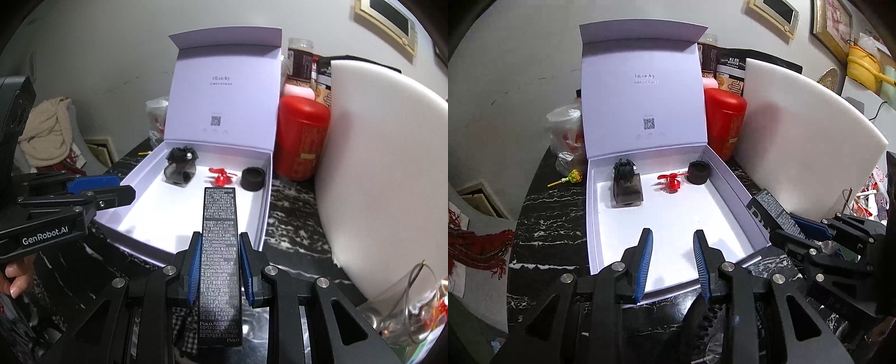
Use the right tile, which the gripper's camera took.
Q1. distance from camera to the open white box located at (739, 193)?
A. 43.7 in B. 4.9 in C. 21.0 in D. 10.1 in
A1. D. 10.1 in

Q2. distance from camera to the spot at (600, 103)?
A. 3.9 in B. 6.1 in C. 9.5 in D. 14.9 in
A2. C. 9.5 in

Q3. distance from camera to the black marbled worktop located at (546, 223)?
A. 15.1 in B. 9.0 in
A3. B. 9.0 in

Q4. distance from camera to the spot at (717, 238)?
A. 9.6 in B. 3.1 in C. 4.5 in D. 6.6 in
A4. A. 9.6 in

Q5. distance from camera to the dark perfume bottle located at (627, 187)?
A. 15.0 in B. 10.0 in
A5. B. 10.0 in

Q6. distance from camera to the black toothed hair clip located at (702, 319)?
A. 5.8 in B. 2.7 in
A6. A. 5.8 in

